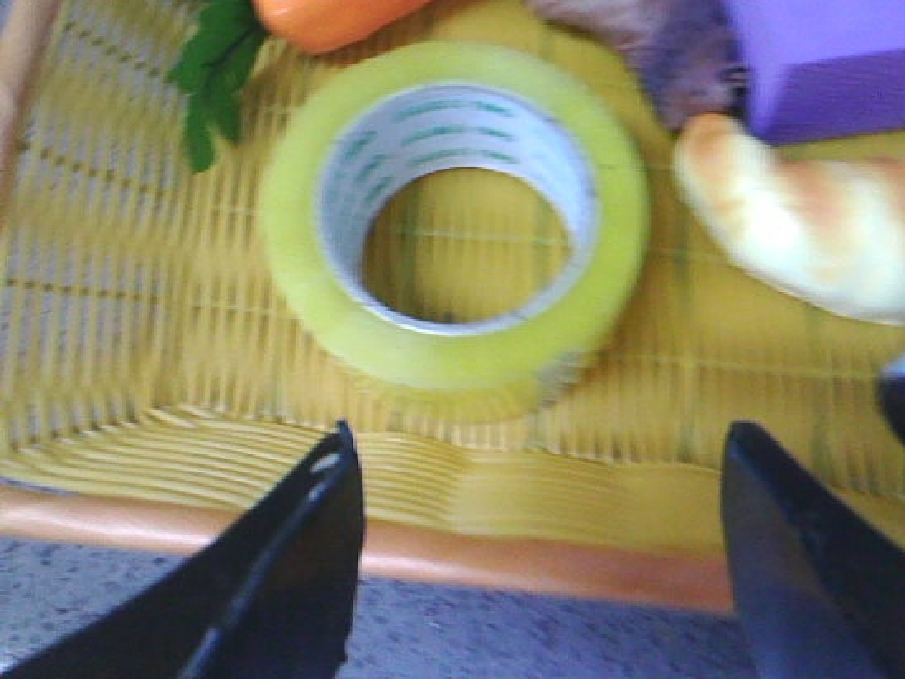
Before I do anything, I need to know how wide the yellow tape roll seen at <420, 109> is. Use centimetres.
roughly 11.6 centimetres
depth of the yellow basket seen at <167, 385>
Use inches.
roughly 10.3 inches
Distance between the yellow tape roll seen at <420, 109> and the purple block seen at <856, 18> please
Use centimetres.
roughly 13.8 centimetres
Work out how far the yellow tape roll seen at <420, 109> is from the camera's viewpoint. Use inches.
roughly 10.2 inches
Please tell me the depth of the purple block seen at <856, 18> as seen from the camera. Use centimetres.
roughly 25.0 centimetres
